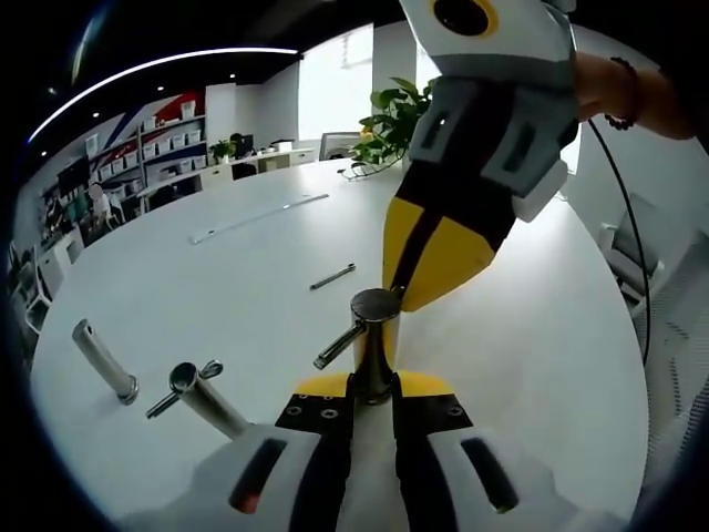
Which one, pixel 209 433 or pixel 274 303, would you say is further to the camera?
pixel 274 303

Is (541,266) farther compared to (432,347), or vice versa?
(541,266)

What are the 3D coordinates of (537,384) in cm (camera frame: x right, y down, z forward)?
(11.4, 7.7, 11.3)

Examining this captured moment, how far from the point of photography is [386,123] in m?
0.615

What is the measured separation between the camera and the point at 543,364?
0.126m

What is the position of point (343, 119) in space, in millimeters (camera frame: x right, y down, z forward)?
(-363, -2251, 2961)

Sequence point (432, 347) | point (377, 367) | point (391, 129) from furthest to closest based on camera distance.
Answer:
1. point (391, 129)
2. point (432, 347)
3. point (377, 367)

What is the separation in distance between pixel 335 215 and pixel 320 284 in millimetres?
193

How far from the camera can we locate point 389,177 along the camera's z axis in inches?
26.93

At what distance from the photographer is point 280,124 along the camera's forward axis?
386.9cm

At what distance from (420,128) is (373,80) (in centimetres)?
313.8

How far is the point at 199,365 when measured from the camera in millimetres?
123

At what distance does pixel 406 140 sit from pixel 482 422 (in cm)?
72.1

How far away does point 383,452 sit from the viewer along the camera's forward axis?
0.090 m

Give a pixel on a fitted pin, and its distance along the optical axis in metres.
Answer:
[205, 396], 0.058 metres

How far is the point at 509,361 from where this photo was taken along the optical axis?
133 mm

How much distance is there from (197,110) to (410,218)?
563.7 centimetres

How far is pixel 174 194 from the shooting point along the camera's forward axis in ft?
8.579
